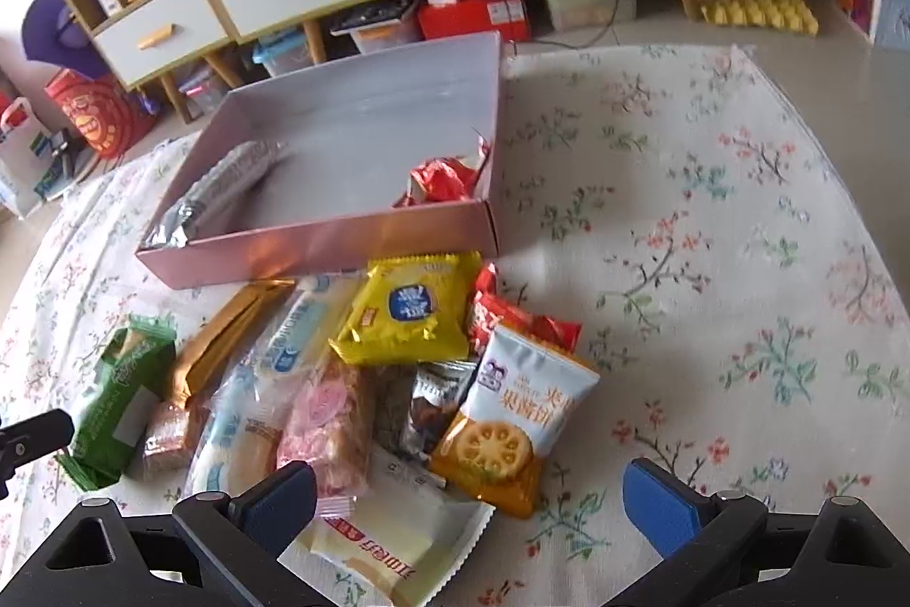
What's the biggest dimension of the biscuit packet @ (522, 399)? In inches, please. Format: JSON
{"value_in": 2.8}

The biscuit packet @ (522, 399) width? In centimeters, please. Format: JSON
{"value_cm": 4.1}

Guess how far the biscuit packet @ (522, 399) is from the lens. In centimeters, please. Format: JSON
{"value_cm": 21.4}

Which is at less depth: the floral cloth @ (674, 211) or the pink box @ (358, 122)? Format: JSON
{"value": "floral cloth"}

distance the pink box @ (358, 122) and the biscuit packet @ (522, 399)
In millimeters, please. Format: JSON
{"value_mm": 295}

